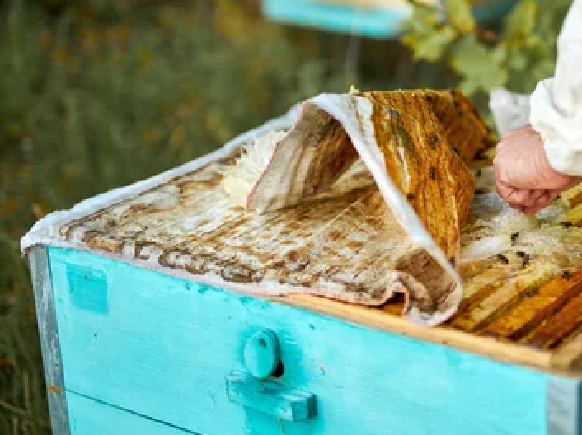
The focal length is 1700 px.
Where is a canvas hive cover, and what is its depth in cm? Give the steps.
Pixel: (312, 206)
Edges: (25, 246), (474, 183)
Apparent span = √((474 − 25)² + (246 − 183)²) = 453 px
Physical span ≈ 41.4 cm
Distance from the camera = focal length × physical span ÷ apparent span = 1700 × 41.4 ÷ 453 = 155.4 cm
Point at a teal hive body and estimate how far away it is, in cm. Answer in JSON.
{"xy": [401, 366], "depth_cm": 143.7}
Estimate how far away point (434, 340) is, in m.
1.418
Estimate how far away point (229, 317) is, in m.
1.502
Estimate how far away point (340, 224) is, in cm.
158.2
